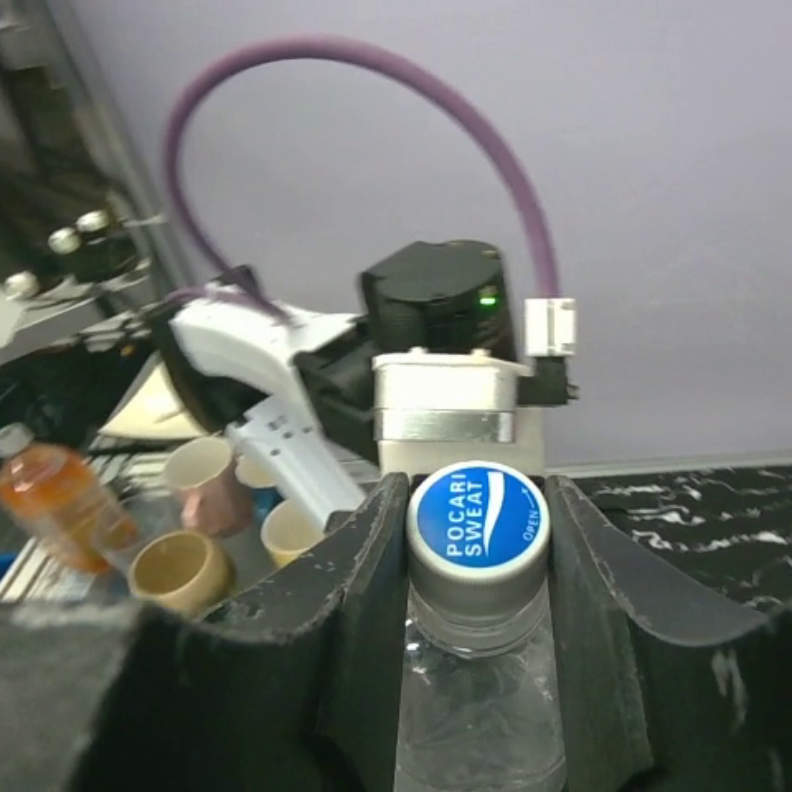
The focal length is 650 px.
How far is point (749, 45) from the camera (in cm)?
57.0
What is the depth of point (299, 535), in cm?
70.9
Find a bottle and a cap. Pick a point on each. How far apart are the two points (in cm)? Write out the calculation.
Bottle: pixel (47, 487), depth ≈ 70.6 cm
Cap: pixel (479, 527), depth ≈ 12.1 cm
Offset across the image ≈ 49.1 cm
Depth offset = 70.6 - 12.1 = 58.5 cm
Total distance = √(offset across the image² + depth offset²) = √(49.1² + 58.5²) = 76.4 cm
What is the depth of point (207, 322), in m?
0.442
